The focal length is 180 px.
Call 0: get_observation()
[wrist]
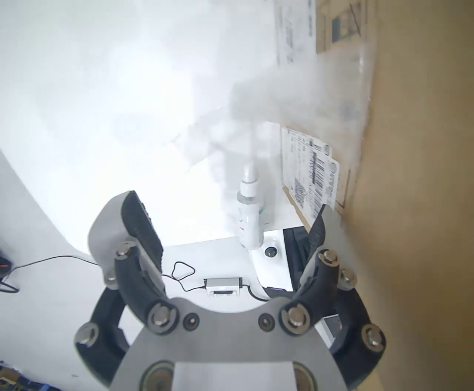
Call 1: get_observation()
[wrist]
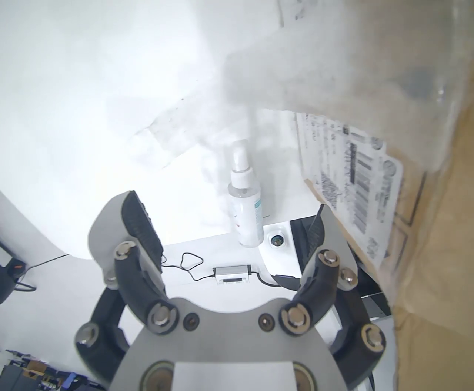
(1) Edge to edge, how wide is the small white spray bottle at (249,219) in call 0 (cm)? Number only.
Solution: 3.7
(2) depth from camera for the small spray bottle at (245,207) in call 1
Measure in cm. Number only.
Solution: 21.0
